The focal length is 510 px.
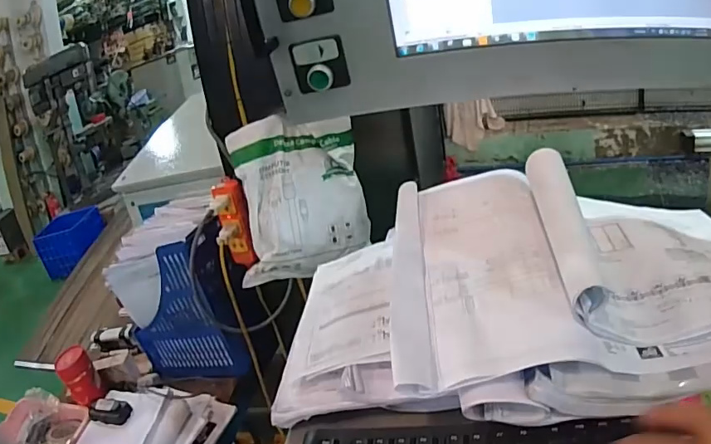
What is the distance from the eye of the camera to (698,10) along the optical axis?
1.330 feet

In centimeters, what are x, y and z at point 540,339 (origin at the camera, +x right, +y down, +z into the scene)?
(13.8, 9.0, 36.2)

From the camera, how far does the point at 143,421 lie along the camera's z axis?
87.7 cm

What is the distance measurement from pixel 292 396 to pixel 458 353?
0.193 m

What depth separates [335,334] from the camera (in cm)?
51.8

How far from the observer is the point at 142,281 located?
94.7 cm

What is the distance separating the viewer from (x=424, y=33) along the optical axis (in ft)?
1.657

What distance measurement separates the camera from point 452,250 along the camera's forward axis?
494mm

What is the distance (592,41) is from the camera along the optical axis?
46.0cm

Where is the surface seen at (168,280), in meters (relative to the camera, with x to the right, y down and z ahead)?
(-0.388, 0.106, 0.986)

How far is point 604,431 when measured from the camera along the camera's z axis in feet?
1.111

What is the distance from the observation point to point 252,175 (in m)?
0.790

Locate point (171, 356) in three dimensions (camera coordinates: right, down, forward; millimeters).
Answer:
(-443, 286, 1103)
